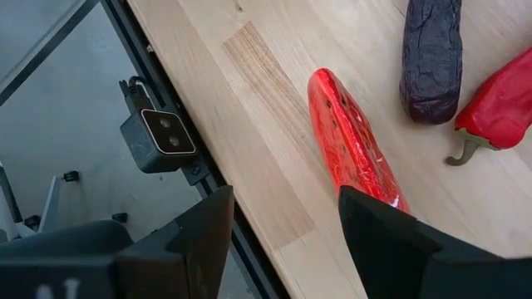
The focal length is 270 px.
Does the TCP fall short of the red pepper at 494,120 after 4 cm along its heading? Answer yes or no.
Yes
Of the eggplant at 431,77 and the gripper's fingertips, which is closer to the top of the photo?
The eggplant at 431,77
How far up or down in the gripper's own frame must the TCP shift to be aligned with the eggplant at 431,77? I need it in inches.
Up 1.5 in
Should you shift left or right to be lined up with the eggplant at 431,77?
Right
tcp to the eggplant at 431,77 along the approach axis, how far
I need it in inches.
Around 2.9 in
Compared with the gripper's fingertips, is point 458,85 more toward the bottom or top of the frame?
Top
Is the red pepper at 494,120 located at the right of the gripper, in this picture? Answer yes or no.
Yes
